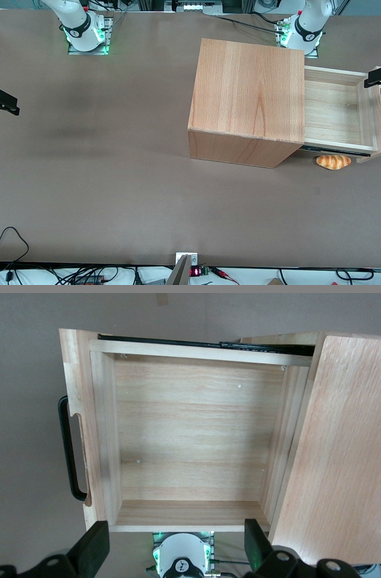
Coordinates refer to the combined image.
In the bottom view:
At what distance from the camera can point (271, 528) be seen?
344 mm

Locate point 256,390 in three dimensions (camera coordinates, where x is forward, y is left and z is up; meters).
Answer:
(0.370, -0.103, 0.078)

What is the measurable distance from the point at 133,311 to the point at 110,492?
0.386 m

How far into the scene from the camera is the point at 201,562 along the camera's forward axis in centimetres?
70.2

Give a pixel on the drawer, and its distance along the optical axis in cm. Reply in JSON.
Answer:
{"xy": [190, 429], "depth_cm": 38.9}

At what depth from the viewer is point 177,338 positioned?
52.3cm

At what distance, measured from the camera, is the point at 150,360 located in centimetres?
34.0

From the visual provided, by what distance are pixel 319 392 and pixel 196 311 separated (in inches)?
14.41

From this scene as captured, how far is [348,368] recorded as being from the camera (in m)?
0.245

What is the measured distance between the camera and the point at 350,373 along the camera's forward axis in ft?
0.812

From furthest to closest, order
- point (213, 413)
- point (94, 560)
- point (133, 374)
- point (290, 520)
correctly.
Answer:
point (213, 413) → point (133, 374) → point (290, 520) → point (94, 560)

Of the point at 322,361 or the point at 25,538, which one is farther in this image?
the point at 25,538

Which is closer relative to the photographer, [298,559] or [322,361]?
[298,559]

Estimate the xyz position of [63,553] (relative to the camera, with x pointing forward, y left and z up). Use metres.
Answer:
(0.735, 0.411, -0.368)

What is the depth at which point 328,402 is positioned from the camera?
0.848ft

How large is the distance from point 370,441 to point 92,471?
0.351 m

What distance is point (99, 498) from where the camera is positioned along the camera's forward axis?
32.7 centimetres

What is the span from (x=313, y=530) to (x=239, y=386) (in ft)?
0.792
